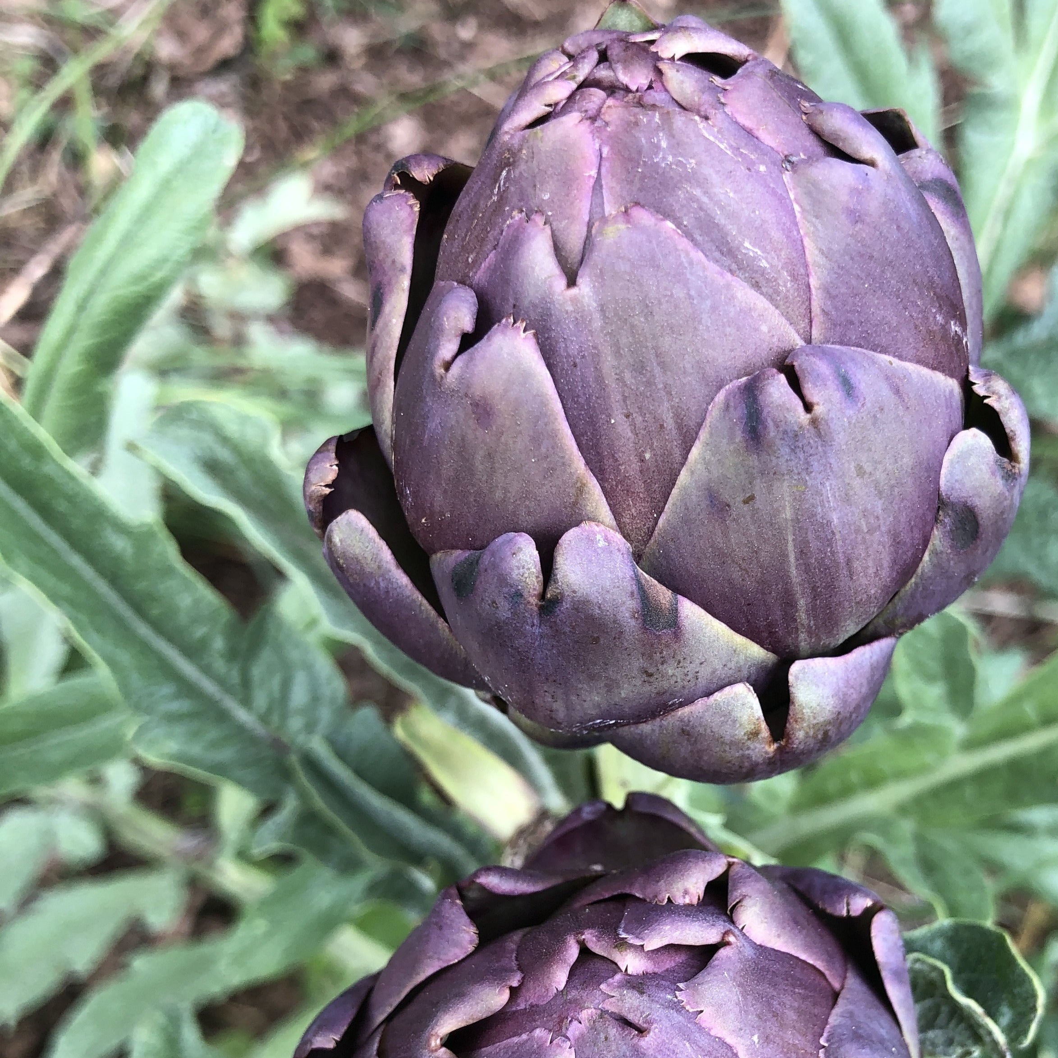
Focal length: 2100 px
From where the picture was taken, the serrated leaf at column 290, row 542 is about 0.367 meters away.
A grasp on the purple artichoke at column 672, row 407 requires a jaw opening of about 0.092 meters.
In camera coordinates, the purple artichoke at column 672, row 407 has a depth of 0.286 meters.
